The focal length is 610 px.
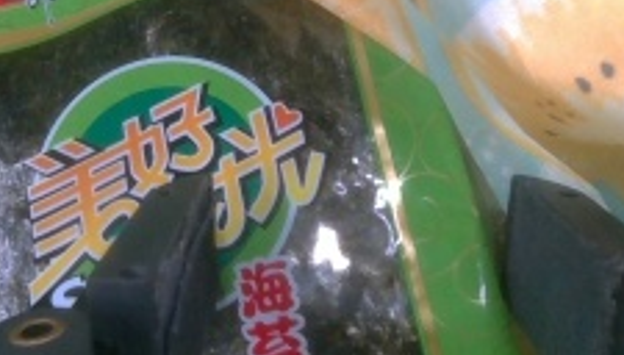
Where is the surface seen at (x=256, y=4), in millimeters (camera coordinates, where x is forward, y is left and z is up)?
(120, 11, 34)

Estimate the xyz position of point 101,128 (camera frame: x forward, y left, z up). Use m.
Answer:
(0.118, 0.041, 0.010)

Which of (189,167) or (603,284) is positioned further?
(189,167)

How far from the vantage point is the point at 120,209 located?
4.50 inches

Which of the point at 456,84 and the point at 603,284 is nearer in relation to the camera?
the point at 603,284

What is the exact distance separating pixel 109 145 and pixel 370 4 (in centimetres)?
5.7

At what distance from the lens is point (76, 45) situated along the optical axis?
0.396ft

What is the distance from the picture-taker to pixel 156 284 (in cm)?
6.8

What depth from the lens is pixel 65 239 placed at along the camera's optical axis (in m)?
0.114

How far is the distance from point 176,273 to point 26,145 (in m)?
0.062

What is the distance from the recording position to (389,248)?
4.24 inches

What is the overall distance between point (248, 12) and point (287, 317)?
0.060 m

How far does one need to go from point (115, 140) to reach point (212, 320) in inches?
1.58

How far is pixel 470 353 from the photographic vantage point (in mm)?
102

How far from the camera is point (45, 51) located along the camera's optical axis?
0.121m

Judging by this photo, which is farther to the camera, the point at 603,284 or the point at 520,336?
the point at 520,336

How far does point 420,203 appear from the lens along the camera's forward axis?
10.9 cm

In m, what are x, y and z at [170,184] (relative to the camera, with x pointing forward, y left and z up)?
(0.105, 0.025, -0.001)

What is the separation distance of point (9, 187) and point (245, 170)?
4.6 centimetres

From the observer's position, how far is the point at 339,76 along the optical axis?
115mm

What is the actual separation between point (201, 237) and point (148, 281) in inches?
0.70
